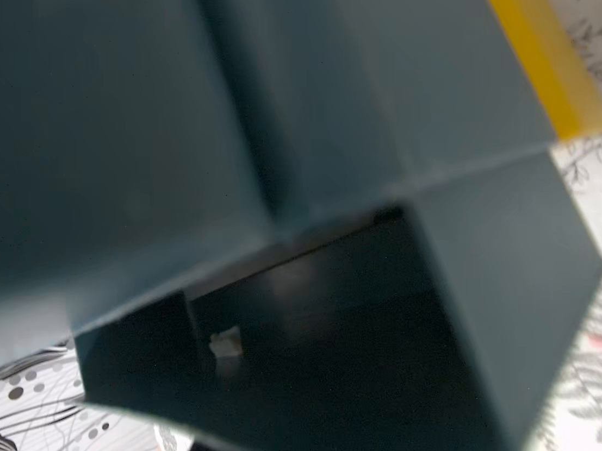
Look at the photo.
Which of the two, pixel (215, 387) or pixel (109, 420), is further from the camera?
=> Pixel (109, 420).
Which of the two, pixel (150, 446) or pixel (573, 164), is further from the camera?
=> Pixel (150, 446).
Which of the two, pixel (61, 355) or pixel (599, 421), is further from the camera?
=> Pixel (61, 355).
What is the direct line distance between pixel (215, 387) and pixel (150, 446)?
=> 22.9 inches.
